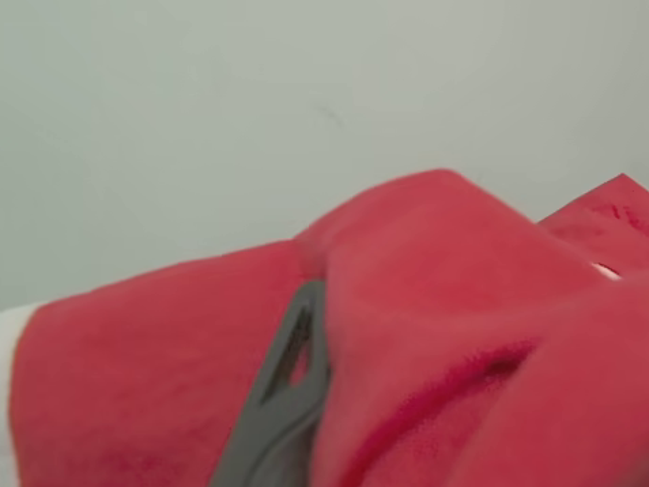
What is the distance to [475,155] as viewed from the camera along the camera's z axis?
2.287 feet

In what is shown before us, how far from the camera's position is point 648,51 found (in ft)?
2.163

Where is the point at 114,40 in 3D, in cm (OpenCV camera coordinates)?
(-19.8, -19.2, 63.9)

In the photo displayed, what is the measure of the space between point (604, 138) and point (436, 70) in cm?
19.8

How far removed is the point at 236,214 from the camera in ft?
2.341

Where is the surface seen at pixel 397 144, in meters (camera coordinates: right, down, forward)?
(0.075, -0.102, 0.690)

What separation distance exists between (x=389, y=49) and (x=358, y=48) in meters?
0.031

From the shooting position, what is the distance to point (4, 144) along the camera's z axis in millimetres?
673

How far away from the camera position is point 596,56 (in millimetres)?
660

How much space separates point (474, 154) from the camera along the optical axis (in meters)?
0.697

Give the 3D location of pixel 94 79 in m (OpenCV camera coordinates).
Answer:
(-0.222, -0.158, 0.652)

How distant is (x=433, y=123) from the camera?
683mm

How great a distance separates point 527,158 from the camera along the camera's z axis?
0.701 m

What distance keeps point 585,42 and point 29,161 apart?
568 millimetres

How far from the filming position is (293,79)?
659 mm
